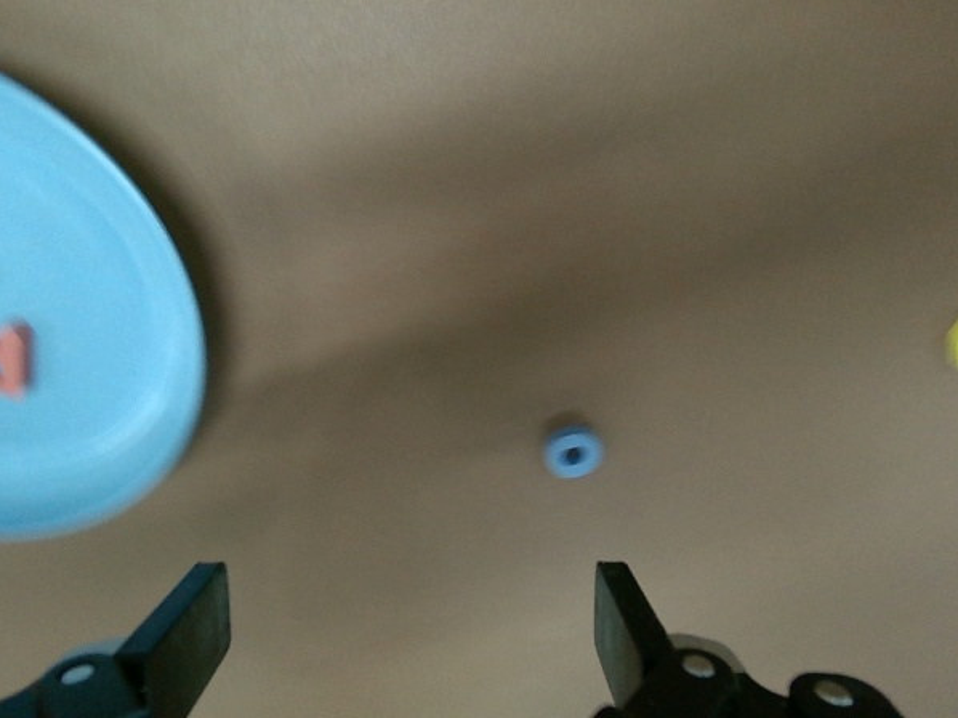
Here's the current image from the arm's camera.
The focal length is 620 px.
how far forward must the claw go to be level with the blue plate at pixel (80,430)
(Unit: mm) 108 millimetres ahead.
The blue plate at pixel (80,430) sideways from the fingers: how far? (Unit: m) Should be 0.154 metres left.
